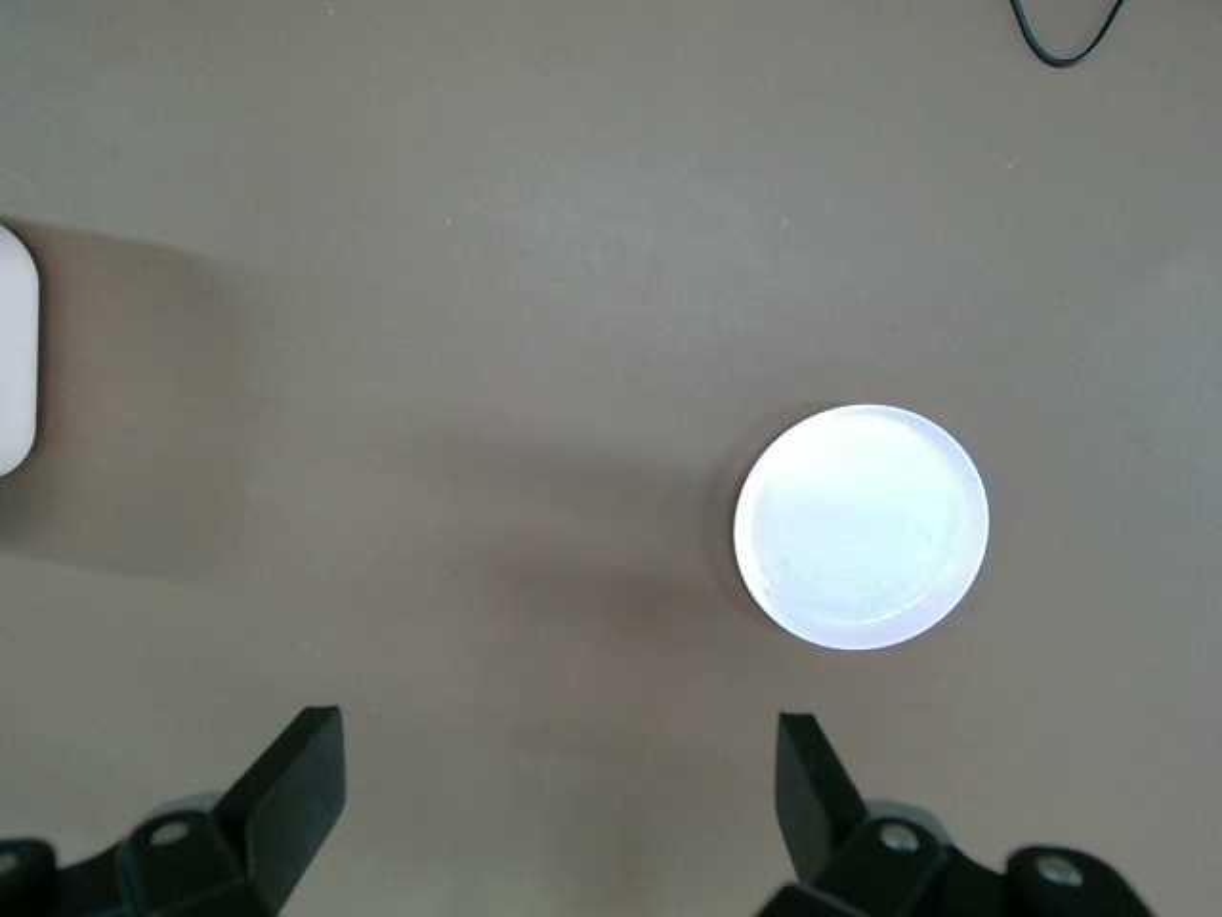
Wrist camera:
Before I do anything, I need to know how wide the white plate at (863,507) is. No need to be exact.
Around 19 cm, I'd say.
